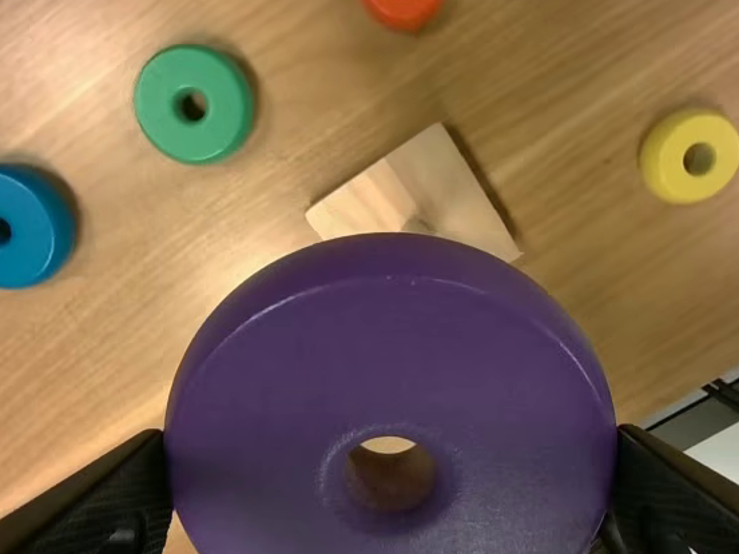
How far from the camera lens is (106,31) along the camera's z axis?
0.263m

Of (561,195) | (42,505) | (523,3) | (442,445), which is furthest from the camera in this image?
(561,195)

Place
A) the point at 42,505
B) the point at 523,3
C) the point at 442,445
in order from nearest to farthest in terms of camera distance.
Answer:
the point at 42,505 < the point at 442,445 < the point at 523,3

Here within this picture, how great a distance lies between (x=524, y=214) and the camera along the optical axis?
0.291 meters

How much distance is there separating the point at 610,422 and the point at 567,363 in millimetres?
14

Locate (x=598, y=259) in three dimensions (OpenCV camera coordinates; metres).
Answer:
(0.132, -0.010, 0.299)

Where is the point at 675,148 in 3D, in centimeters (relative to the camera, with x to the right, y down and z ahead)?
(15.8, -6.6, 26.3)

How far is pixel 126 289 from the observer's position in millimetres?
302

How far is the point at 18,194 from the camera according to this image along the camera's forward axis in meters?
0.268

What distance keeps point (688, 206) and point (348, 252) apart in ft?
0.918

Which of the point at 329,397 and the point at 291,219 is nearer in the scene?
the point at 329,397

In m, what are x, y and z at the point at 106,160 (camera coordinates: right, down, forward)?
(-0.141, -0.063, 0.281)

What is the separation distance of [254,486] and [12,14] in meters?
0.288

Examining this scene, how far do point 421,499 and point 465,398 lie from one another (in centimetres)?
2.5

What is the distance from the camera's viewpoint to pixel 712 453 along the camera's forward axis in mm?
341

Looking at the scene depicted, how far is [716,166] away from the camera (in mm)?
265

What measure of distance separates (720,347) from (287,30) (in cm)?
31.2

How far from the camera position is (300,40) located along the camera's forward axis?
0.870ft

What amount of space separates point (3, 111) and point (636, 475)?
32.6 cm

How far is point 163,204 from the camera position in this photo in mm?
288

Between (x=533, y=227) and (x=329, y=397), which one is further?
(x=533, y=227)

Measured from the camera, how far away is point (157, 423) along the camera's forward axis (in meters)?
0.326
